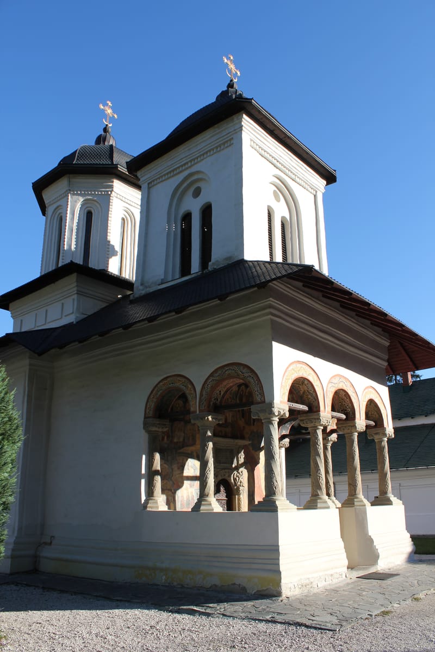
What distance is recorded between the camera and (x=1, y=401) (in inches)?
232

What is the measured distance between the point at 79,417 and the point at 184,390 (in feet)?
9.07

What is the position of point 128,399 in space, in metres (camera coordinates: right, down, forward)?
(-1.55, 1.28, 9.68)

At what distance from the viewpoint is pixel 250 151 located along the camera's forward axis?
10.9 m

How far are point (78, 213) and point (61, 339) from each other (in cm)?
550

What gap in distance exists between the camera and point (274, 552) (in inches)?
271

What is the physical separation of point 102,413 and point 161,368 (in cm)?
162

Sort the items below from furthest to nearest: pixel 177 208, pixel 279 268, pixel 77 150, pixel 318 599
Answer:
pixel 77 150 > pixel 177 208 > pixel 279 268 > pixel 318 599

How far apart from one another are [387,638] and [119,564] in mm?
4827

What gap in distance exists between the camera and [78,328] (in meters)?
10.4

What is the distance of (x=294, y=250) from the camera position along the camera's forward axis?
1184cm

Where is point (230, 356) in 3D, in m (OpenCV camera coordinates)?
(0.19, 0.46, 8.35)

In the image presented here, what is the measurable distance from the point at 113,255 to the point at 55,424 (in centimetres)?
498

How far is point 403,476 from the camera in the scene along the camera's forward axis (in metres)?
17.3

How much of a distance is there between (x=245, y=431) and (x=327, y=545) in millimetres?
3720

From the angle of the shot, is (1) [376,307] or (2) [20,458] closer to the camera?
(1) [376,307]

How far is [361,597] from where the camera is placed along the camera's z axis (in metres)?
6.65

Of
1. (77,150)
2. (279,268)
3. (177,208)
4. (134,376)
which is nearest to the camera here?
(279,268)

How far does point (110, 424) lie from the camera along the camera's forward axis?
983cm

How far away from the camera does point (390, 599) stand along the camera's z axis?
258 inches

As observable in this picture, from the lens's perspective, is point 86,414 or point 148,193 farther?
point 148,193

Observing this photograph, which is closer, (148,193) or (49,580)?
(49,580)

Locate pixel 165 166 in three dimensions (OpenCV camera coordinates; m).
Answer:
(-1.14, -3.47, 12.13)
